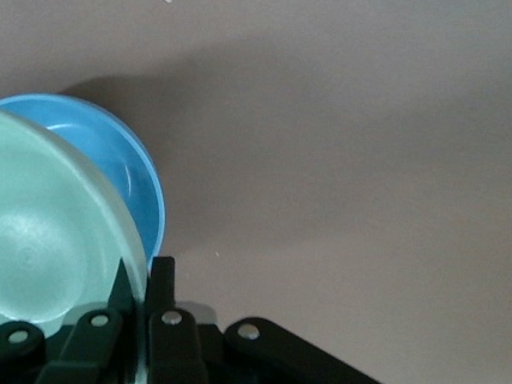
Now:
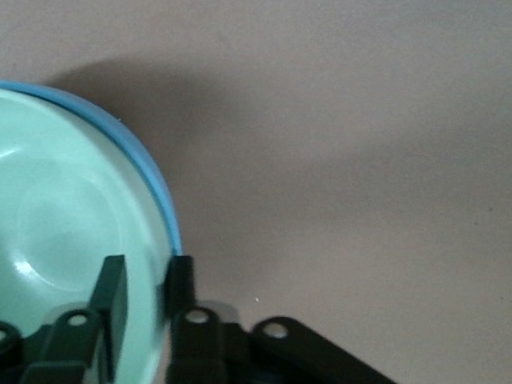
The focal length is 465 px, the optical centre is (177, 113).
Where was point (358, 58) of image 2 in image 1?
[288, 76]
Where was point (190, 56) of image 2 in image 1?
[168, 74]
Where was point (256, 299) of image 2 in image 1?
[216, 252]
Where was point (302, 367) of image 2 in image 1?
on the gripper
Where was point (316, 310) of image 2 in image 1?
[260, 260]
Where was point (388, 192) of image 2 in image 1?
[311, 174]
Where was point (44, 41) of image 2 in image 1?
[61, 61]
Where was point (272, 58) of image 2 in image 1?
[226, 75]
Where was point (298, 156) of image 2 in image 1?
[246, 147]
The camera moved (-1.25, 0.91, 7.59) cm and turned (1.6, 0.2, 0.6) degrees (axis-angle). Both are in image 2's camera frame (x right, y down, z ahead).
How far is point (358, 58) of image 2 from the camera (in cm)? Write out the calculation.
Same point in image 1: (288, 76)
Lens distortion: small
Corrected for the turn = (288, 76) rotated by (-1.6, -0.2, -0.6) degrees = (286, 88)
Parallax in x = 286 - 358 = -72 px
Pixels from centre = 286 - 177 = 109 px
Depth = (focal length * move right - pixels from centre * move ahead) / parallax = (465 * (-1.25) - 109 * 7.59) / (-72) = (-581.25 - 827.31) / (-72) = -1408.56 / (-72) = 19.6 cm
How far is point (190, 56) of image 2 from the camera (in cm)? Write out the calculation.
Same point in image 1: (168, 74)
Lens distortion: small
Corrected for the turn = (168, 74) rotated by (-1.6, -0.2, -0.6) degrees = (166, 87)
Parallax in y = 87 - 56 = 31 px
Pixels from centre = 87 - 113 = -26 px
Depth = (focal length * move down - pixels from centre * move ahead) / parallax = (465 * 0.91 - (-26) * 7.59) / 31 = (423.15 - (-197.34)) / 31 = 620.49 / 31 = 20.0 cm
